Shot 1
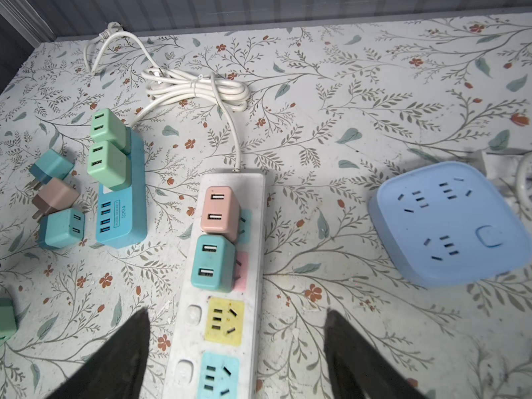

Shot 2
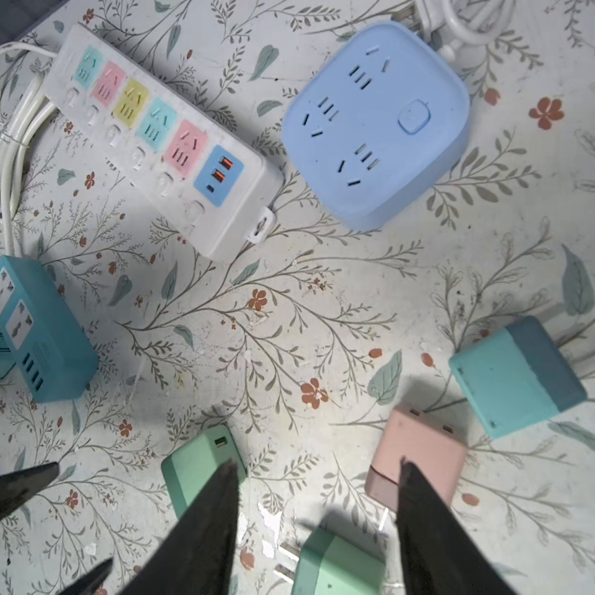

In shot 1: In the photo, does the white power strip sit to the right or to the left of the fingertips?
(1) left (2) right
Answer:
(1) left
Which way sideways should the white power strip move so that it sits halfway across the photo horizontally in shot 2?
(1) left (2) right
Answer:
(2) right
